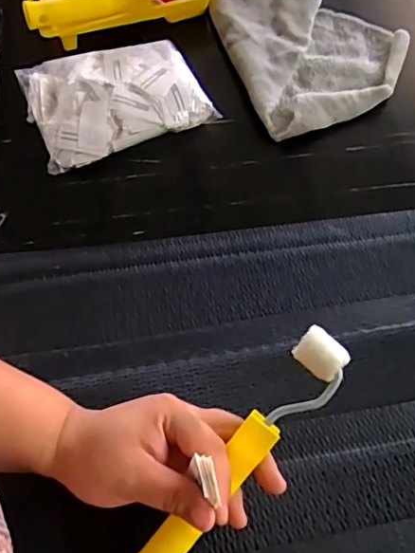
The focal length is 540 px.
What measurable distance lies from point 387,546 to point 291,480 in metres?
0.078

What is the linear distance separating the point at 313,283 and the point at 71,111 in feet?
0.951

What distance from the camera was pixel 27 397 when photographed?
360 mm

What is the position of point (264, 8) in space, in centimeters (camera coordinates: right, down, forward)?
(6.6, -31.0, 62.5)

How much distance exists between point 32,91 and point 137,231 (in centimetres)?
18.7

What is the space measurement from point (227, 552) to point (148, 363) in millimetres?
154

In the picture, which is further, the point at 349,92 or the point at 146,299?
the point at 349,92

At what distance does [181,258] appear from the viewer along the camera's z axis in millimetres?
497

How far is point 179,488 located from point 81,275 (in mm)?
229

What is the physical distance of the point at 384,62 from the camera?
598mm

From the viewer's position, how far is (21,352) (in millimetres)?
448

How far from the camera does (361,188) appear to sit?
0.537 meters

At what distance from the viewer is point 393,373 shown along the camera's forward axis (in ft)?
1.438

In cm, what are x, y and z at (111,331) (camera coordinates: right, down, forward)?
(-8.1, 4.7, 45.7)

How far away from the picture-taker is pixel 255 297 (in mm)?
477

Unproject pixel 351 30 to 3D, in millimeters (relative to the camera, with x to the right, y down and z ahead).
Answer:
(165, -280, 615)

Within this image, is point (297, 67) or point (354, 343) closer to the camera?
point (354, 343)

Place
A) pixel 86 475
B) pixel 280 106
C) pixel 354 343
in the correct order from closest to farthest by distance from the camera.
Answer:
pixel 86 475, pixel 354 343, pixel 280 106

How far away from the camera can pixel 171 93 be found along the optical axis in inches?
21.33

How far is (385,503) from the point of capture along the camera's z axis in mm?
389

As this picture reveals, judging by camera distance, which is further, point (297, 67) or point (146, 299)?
point (297, 67)

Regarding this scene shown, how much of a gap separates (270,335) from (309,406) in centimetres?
11.0

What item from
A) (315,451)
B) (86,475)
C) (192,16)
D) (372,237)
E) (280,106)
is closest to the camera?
(86,475)
